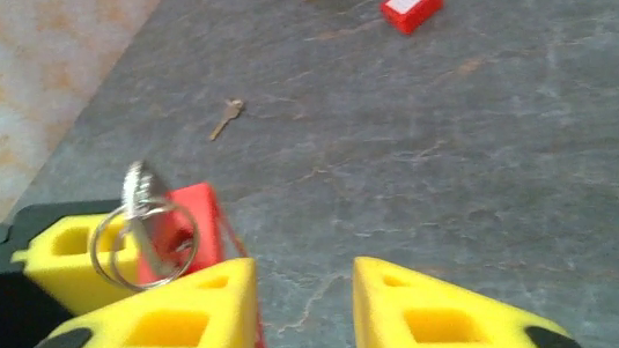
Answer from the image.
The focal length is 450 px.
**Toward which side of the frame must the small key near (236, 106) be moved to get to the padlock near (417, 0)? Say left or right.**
Right

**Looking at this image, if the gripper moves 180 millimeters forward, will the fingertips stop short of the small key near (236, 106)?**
Yes

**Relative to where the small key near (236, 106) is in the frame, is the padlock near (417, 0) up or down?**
Up

